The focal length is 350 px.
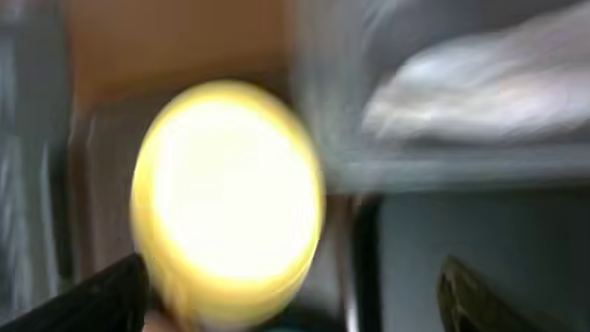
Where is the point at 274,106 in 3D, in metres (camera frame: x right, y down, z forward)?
(-0.017, -0.049, 0.287)

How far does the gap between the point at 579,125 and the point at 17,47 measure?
47.5 centimetres

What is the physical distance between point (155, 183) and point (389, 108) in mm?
219

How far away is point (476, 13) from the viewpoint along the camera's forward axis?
9.07 inches

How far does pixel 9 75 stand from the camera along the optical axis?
33.4 cm

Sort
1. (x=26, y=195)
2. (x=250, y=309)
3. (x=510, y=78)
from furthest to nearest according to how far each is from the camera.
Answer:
(x=26, y=195), (x=250, y=309), (x=510, y=78)

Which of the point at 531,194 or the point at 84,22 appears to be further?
the point at 84,22

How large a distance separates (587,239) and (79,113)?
460mm

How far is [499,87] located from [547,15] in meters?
0.051

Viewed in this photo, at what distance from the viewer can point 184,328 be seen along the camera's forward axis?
0.338 m

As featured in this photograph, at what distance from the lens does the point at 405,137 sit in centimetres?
24.3

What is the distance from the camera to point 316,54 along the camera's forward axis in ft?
0.902

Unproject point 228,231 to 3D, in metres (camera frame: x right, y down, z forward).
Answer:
(-0.059, 0.059, 0.314)

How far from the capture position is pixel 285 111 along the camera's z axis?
0.935 feet

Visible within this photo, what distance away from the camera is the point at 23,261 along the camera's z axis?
33.8 centimetres

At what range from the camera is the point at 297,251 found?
283 millimetres

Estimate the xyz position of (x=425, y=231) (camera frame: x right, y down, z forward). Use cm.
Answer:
(9.4, 4.7, 25.4)

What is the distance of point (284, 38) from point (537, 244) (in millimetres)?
235

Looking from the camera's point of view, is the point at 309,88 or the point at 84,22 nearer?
the point at 309,88

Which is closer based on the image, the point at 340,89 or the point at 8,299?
the point at 340,89

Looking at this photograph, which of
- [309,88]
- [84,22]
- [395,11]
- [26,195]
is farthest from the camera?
[84,22]

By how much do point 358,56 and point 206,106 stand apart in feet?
0.436

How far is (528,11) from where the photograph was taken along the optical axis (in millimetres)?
218
